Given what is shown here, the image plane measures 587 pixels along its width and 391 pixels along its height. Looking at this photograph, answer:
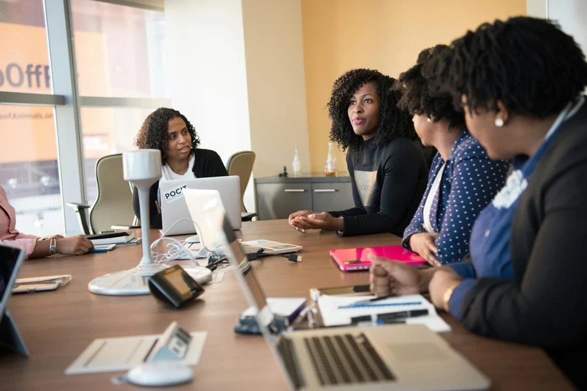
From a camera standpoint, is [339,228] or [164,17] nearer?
[339,228]

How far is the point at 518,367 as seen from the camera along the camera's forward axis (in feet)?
3.03

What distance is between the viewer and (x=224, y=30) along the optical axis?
16.1 ft

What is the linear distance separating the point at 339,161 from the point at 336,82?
236 centimetres

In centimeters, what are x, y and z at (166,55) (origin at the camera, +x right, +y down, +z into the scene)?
(-123, -136, 542)

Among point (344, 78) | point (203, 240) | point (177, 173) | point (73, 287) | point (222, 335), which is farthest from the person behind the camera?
point (177, 173)

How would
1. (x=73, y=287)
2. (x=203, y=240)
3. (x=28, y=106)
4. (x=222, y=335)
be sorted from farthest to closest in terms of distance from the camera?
(x=28, y=106) > (x=203, y=240) > (x=73, y=287) > (x=222, y=335)

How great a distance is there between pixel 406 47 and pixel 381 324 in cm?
407

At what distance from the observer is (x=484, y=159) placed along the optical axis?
1.62 metres

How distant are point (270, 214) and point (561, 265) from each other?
3.98 m

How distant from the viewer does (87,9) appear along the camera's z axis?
4875mm

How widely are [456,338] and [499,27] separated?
63 cm

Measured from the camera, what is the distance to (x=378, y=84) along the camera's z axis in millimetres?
2816

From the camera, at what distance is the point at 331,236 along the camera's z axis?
2354 mm

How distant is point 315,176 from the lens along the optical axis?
4672 mm

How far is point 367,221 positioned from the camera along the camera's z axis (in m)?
2.34

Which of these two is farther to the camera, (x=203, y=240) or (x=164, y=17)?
(x=164, y=17)

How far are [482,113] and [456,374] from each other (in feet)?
1.87

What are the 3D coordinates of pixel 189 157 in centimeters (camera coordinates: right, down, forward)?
(-68, -25, 363)

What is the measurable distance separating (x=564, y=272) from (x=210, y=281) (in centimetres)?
102

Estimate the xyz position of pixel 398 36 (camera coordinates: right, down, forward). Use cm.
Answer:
(91, -139, 485)

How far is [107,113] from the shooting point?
5094 mm

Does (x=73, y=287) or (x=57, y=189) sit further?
(x=57, y=189)
